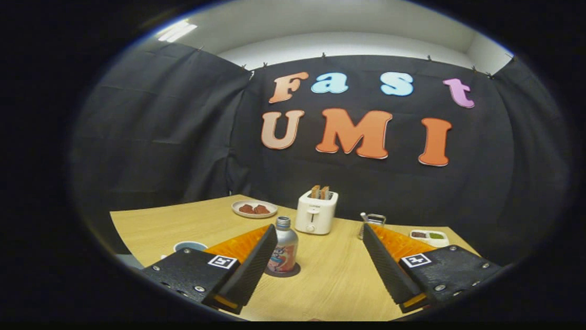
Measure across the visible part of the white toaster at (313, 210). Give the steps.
True size ≈ 13.2 cm
Endpoints: (297, 208), (334, 214)
Size in the image = √((334 - 297)² + (214 - 208)²) = 37 px
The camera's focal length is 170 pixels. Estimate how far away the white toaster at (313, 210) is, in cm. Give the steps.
Depth = focal length · true size / size in the image = 170 · 13.2 / 37 = 60.6 cm
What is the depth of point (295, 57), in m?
1.067
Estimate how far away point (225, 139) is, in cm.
103.3
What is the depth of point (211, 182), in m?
0.945
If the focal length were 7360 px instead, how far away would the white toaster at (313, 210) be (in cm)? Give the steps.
Depth = focal length · true size / size in the image = 7360 · 13.2 / 37 = 2625.7 cm
